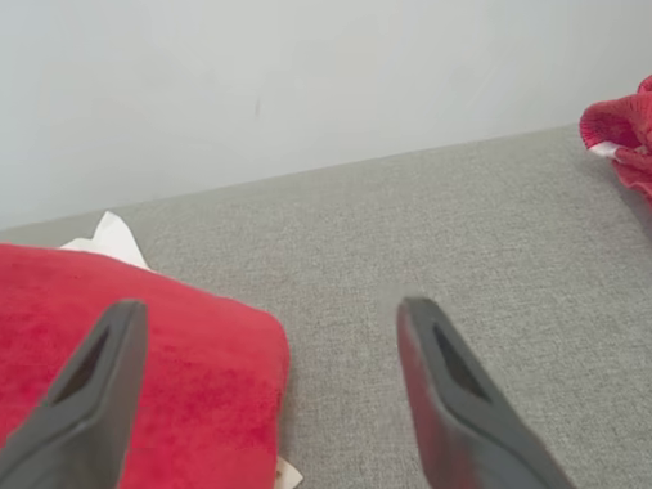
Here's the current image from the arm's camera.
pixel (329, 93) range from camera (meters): 0.553
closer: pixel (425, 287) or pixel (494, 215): pixel (425, 287)
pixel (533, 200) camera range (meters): 0.321
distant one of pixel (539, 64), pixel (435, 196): pixel (539, 64)
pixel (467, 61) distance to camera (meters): 0.540
